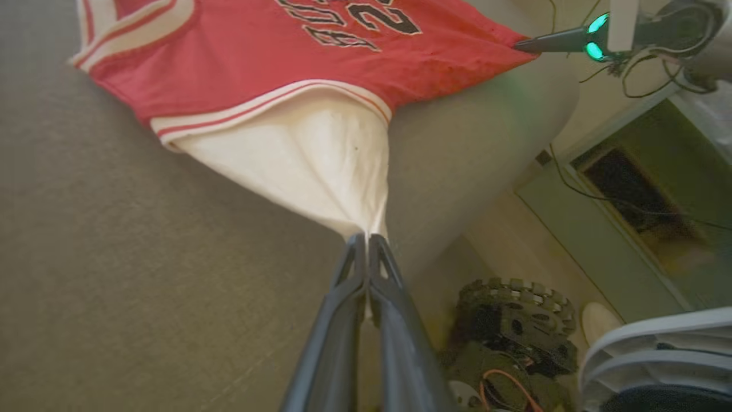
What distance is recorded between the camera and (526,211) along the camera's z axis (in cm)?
94.5

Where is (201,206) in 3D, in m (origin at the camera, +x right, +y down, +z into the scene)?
(-0.090, 0.004, 0.155)

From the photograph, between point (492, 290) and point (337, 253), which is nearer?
point (337, 253)

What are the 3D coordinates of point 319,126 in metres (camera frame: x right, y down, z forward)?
(-0.025, -0.040, 0.154)

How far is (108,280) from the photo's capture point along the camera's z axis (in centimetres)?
12.6

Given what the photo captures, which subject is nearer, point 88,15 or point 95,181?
point 95,181

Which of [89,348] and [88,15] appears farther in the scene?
[88,15]

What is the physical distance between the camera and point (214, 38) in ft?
0.611

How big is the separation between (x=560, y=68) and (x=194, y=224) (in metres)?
0.623

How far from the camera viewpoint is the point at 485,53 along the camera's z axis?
0.329m

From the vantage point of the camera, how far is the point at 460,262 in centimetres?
72.7

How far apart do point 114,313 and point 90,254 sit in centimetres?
3.0

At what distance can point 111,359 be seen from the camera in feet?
0.385

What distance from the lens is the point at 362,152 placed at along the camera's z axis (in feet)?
0.474

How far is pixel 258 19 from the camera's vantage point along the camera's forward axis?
215mm

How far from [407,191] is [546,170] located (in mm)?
905

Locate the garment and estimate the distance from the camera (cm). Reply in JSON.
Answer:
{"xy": [297, 52], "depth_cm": 20.9}

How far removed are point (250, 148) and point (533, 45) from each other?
36.8cm
